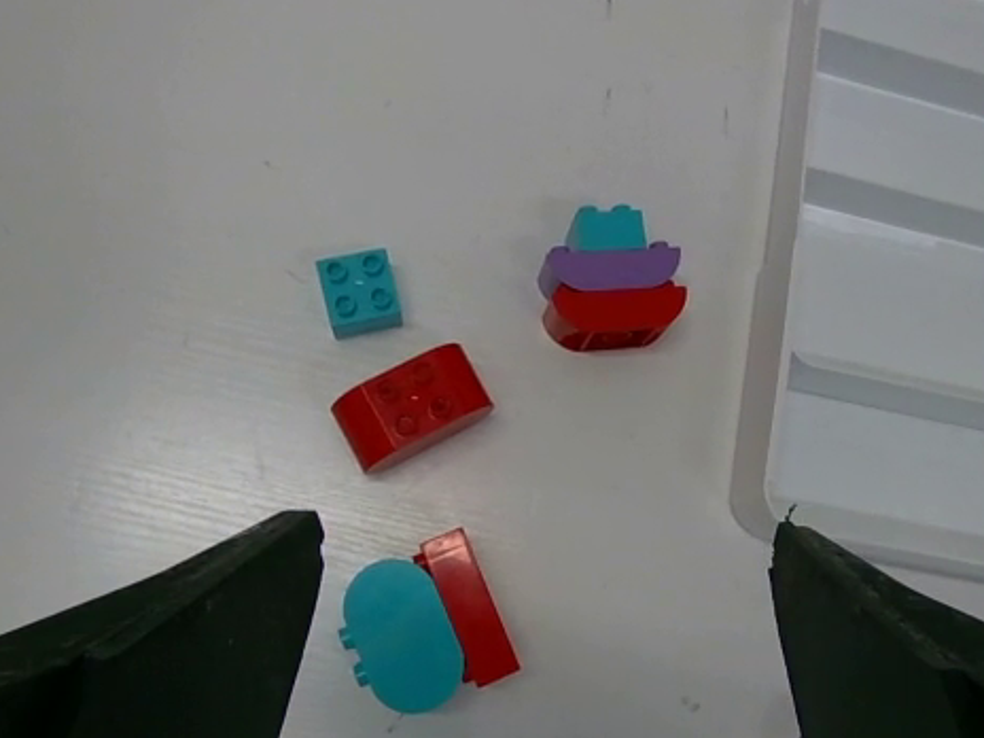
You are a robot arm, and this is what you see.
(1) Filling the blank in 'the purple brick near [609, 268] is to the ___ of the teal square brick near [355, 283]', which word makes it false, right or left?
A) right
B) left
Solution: B
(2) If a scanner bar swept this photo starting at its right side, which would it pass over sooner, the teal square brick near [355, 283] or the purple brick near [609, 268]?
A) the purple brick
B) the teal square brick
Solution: A
